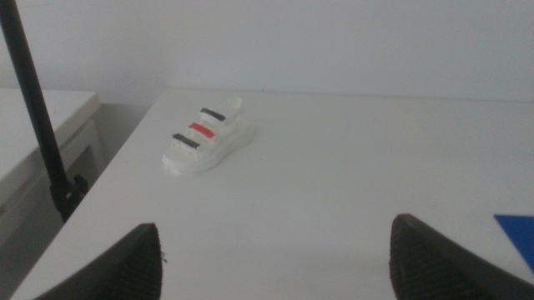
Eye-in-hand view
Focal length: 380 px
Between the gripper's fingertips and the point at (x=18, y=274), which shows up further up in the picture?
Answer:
In the picture, the gripper's fingertips appear further up.
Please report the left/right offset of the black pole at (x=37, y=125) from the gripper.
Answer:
I need to move sideways to line up with the black pole at (x=37, y=125), and the move is 10.4 inches left.
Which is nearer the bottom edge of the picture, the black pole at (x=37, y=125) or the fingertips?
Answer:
The fingertips are closer to the bottom edge than the black pole at (x=37, y=125).
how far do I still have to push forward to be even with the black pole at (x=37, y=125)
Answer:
Along where the gripper points, the separation between its tips and the black pole at (x=37, y=125) is 12.4 inches.
